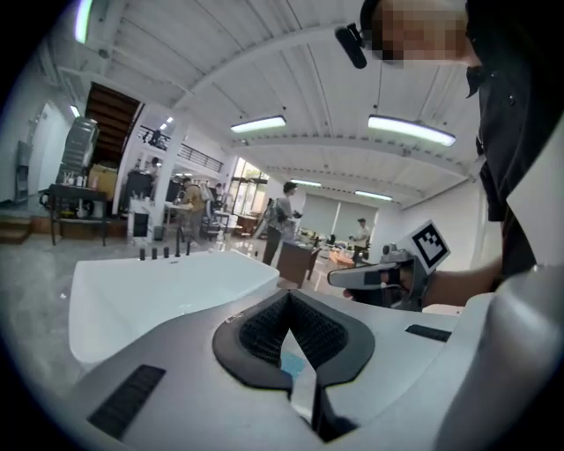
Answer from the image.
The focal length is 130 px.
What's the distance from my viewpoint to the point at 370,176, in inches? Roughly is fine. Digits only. 135
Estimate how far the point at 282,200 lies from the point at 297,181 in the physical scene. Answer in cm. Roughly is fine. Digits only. 278
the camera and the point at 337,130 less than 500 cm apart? Yep.
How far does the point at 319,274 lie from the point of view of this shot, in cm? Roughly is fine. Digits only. 297
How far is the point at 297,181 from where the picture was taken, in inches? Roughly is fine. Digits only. 184
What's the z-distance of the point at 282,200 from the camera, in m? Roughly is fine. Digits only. 2.20
